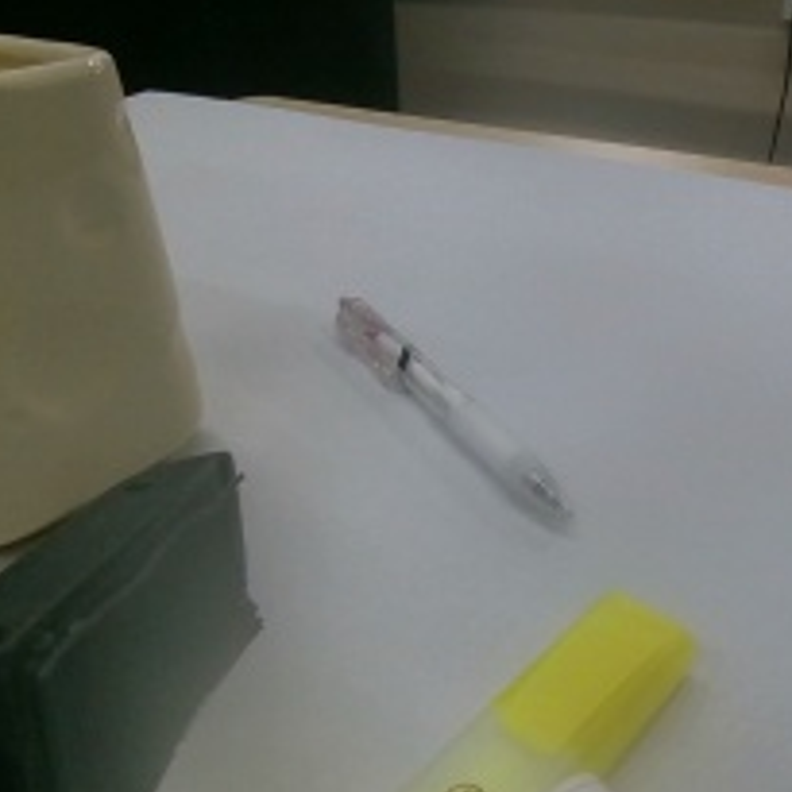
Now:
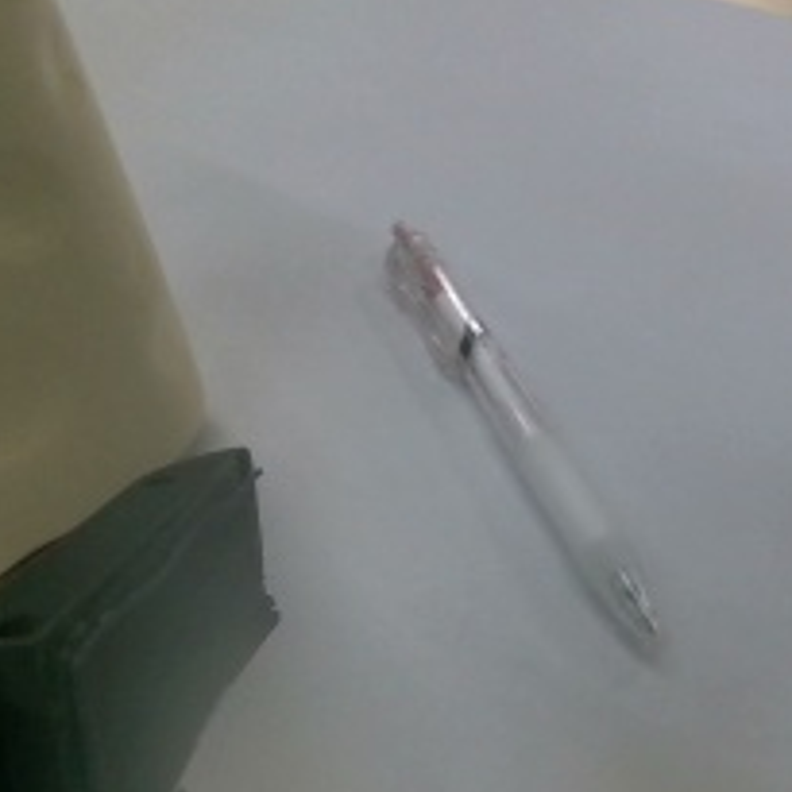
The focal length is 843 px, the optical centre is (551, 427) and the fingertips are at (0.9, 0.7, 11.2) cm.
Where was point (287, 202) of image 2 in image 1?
[252, 297]
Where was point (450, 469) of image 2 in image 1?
[398, 441]
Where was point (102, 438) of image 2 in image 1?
[129, 416]
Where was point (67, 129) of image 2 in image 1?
[127, 171]
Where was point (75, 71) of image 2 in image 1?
[134, 142]
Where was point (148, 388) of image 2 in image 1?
[165, 379]
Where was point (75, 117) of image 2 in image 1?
[132, 165]
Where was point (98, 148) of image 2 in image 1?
[144, 190]
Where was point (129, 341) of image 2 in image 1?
[154, 337]
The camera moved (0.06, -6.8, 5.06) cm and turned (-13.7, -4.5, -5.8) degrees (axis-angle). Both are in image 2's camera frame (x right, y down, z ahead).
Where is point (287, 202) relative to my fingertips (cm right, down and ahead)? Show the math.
Match in image 1: (252, 297)
Lens distortion: small
Corrected for the turn = (252, 297) rotated by (13.7, 4.5, 5.8) degrees = (332, 56)
Shift in y = 56 - 202 = -146 px
Pixels from centre = 56 - 427 = -371 px
Depth = (focal length * move down - pixels from centre * move ahead) / shift = (843 * (-6.8) - (-371) * 5.06) / (-146) = (-5732.4 - (-1877.26)) / (-146) = -3855.14 / (-146) = 26.4 cm
Right of the camera = (x - centre x) * depth / focal length = (287 - 551) * 26.4 / 843 = -8.3 cm
Down from the camera = (y - centre y) * depth / focal length = (202 - 427) * 26.4 / 843 = -7.0 cm
Offset = (right, down, depth) - fingertips = (-8.3, -7.0, 26.4) - (0.9, 0.7, 11.2) = (-9.2, -7.7, 15.2) cm
Between the fingers? no
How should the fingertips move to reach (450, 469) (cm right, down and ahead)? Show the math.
Match in image 1: (398, 441)
Lens distortion: small
Corrected for the turn = (398, 441) rotated by (13.7, 4.5, 5.8) degrees = (472, 225)
Shift in y = 225 - 469 = -244 px
Pixels from centre = 225 - 427 = -202 px
Depth = (focal length * move down - pixels from centre * move ahead) / shift = (843 * (-6.8) - (-202) * 5.06) / (-244) = (-5732.4 - (-1022.12)) / (-244) = -4710.28 / (-244) = 19.3 cm
Right of the camera = (x - centre x) * depth / focal length = (450 - 551) * 19.3 / 843 = -2.3 cm
Down from the camera = (y - centre y) * depth / focal length = (469 - 427) * 19.3 / 843 = 1.0 cm
Offset = (right, down, depth) - fingertips = (-2.3, 1.0, 19.3) - (0.9, 0.7, 11.2) = (-3.2, 0.3, 8.1) cm
Between the fingers? no
